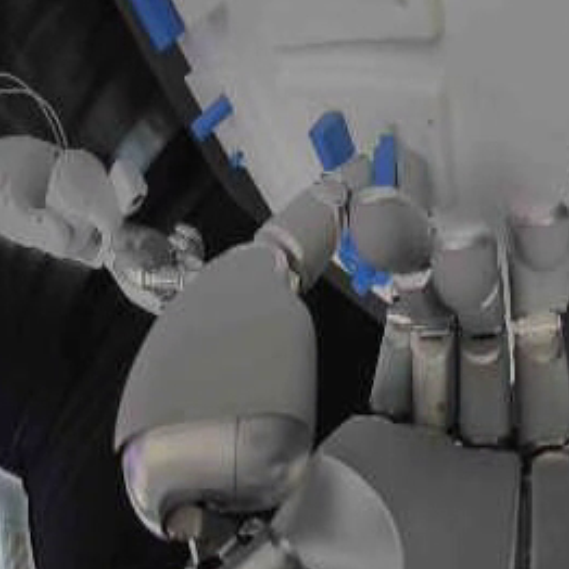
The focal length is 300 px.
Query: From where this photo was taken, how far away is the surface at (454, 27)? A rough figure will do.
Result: 7 centimetres
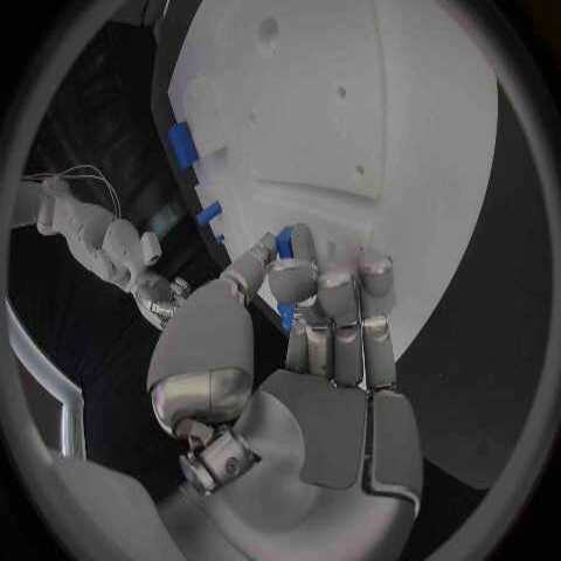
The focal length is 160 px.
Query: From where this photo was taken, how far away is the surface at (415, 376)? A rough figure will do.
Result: 12 centimetres
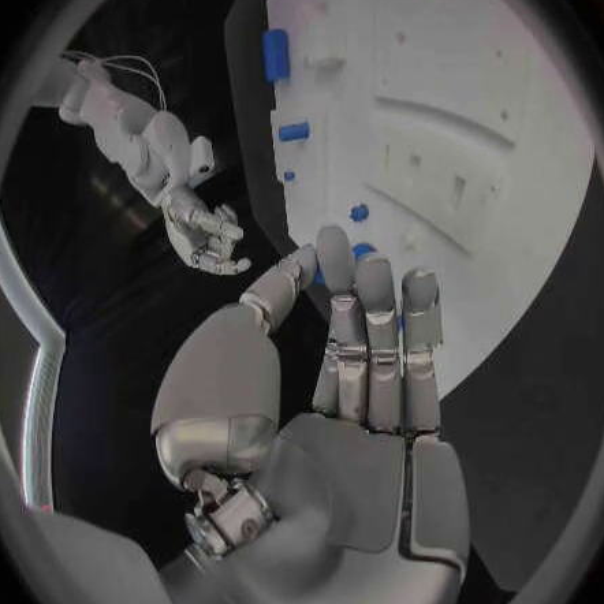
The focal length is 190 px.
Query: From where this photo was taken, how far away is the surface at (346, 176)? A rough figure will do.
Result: 18 centimetres
